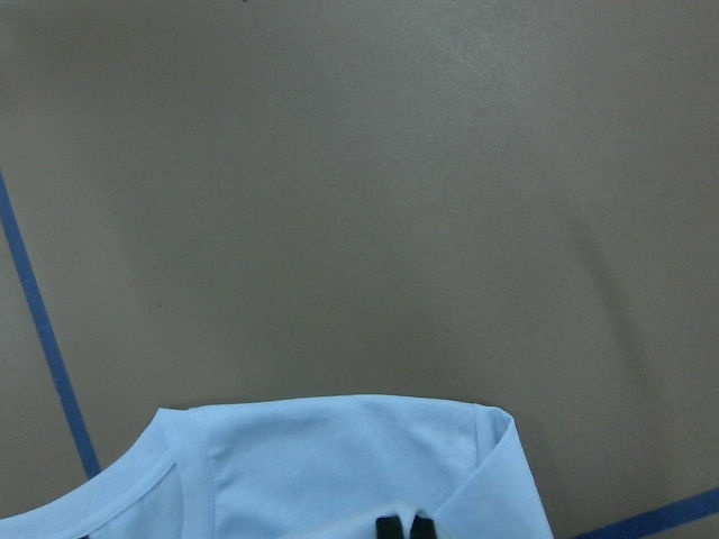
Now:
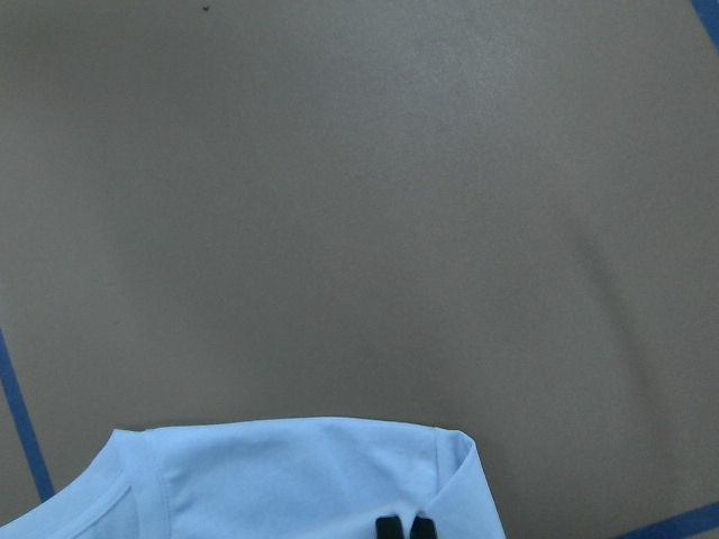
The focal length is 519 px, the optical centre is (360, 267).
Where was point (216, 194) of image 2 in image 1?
[256, 180]
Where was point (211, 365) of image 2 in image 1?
[253, 345]
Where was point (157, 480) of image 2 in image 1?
[201, 456]
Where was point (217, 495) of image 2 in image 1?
[260, 471]
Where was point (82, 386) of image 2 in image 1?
[127, 367]
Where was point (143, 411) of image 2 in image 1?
[186, 390]
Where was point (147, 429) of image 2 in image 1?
[192, 407]
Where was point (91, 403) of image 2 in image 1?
[136, 383]
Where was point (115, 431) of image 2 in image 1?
[159, 410]
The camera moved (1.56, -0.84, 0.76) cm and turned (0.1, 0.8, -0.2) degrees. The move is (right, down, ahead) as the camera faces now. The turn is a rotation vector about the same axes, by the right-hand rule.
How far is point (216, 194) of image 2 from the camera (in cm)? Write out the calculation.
Same point in image 1: (256, 180)
Lens distortion: small
Corrected for the turn = (256, 180) rotated by (-0.1, -0.8, 0.2) degrees = (249, 180)
Shift in x = 249 - 216 = 33 px
Pixels from centre = 249 - 360 = -111 px
Depth = (focal length * move right - pixels from centre * move ahead) / shift = (519 * 1.56 - (-111) * 0.76) / 33 = (809.64 - (-84.36)) / 33 = 894 / 33 = 27.1 cm
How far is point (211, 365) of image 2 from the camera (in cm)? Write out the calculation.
Same point in image 1: (253, 345)
Lens distortion: small
Corrected for the turn = (253, 345) rotated by (-0.1, -0.8, 0.2) degrees = (245, 346)
Shift in x = 245 - 211 = 34 px
Pixels from centre = 245 - 360 = -115 px
Depth = (focal length * move right - pixels from centre * move ahead) / shift = (519 * 1.56 - (-115) * 0.76) / 34 = (809.64 - (-87.4)) / 34 = 897.04 / 34 = 26.4 cm
